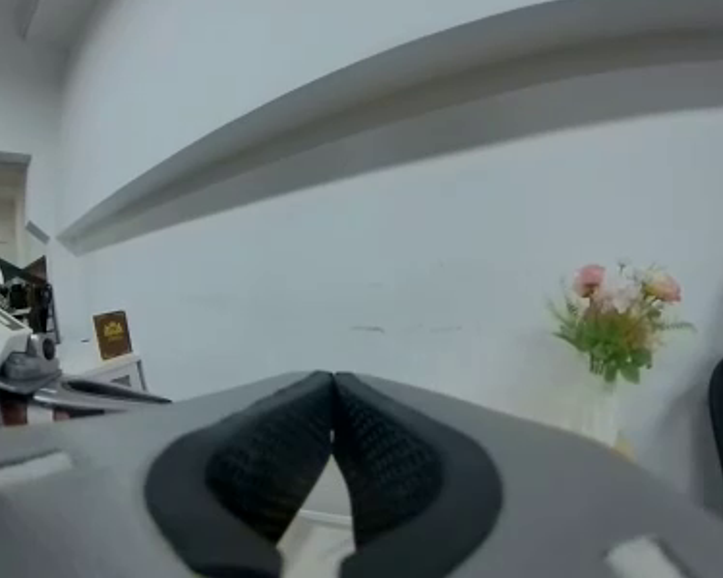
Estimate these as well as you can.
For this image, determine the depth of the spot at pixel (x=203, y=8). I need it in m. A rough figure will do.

0.55 m

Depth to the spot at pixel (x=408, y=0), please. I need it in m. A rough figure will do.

0.35 m

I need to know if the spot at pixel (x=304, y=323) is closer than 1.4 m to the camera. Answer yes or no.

yes

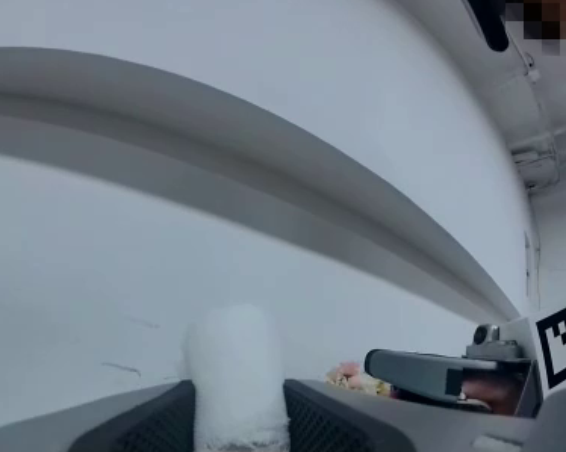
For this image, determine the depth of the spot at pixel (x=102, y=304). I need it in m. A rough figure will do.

0.34 m

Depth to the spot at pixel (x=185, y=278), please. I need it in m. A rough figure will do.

0.43 m

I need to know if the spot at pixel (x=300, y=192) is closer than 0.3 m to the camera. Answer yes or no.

no

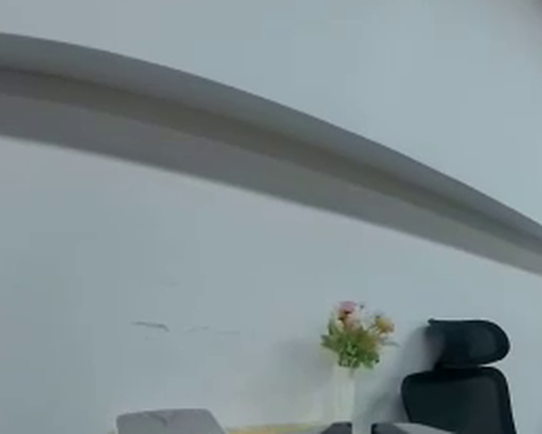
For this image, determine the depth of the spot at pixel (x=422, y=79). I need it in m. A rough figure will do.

0.85 m

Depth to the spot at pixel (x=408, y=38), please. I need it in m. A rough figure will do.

0.85 m

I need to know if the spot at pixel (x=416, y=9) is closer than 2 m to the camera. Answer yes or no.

yes

